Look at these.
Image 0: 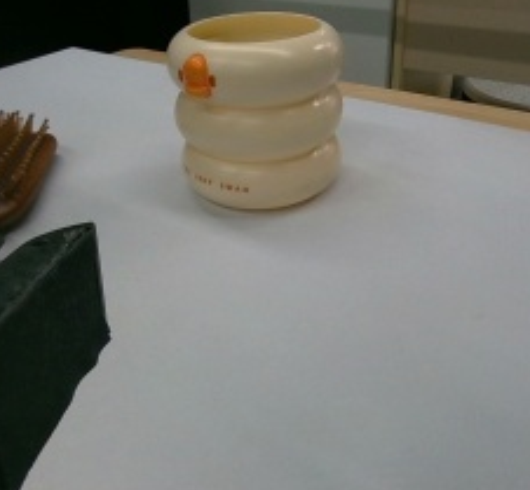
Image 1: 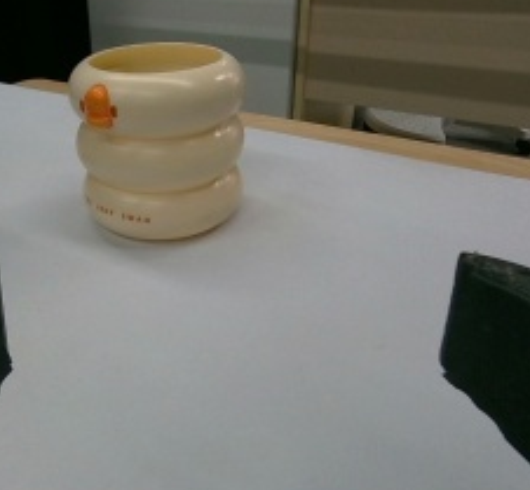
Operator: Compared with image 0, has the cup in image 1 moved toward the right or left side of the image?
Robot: Left
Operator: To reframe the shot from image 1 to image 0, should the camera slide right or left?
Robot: Left
